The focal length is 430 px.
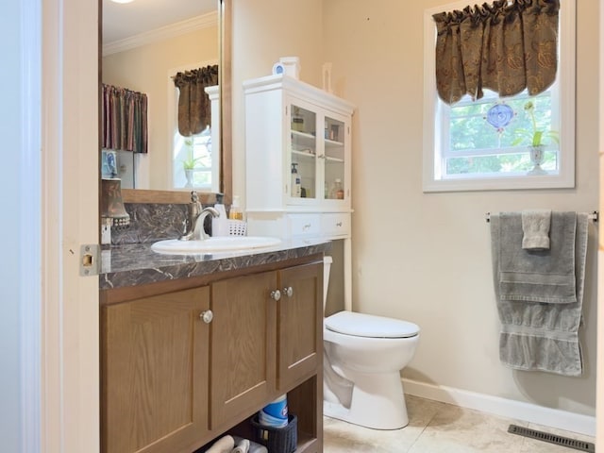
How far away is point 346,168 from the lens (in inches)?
101

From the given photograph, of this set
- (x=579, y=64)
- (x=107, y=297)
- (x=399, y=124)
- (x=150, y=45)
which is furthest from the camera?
(x=399, y=124)

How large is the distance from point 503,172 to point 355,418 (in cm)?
147

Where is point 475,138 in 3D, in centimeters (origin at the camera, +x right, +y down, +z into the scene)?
(94, -48, 236)

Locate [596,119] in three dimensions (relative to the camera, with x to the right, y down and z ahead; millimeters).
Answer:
(1361, -494, 2002)

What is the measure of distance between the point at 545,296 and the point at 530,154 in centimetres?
70

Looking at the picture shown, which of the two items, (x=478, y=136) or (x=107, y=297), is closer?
(x=107, y=297)

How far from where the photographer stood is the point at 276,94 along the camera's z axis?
2051mm

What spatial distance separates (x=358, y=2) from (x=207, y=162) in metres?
1.45

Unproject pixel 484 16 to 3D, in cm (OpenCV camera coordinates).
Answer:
(93, -108, 222)

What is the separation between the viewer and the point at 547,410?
213 centimetres

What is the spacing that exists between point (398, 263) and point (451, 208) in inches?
17.1

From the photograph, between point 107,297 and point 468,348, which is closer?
point 107,297

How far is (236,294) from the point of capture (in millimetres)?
1220

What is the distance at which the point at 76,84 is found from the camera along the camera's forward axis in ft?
2.30

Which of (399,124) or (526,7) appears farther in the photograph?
(399,124)

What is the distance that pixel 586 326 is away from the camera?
204 centimetres

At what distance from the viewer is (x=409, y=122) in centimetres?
246

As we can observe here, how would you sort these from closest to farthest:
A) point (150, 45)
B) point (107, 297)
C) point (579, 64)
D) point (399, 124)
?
point (107, 297)
point (150, 45)
point (579, 64)
point (399, 124)

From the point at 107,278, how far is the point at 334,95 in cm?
198

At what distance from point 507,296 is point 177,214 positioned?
161cm

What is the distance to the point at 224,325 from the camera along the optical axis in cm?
118

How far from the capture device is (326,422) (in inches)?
85.6
